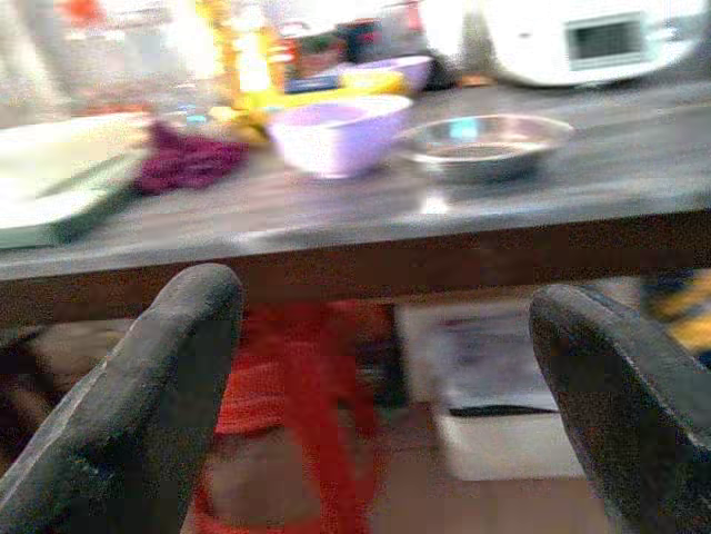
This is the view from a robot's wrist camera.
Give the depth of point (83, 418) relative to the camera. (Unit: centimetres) 5.7 centimetres
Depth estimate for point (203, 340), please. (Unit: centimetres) 7.7 centimetres
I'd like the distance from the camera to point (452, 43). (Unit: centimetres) 81.7 centimetres
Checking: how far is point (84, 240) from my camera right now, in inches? 17.2 inches
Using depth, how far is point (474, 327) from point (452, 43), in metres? 0.547 metres
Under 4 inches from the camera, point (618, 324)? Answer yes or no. Yes
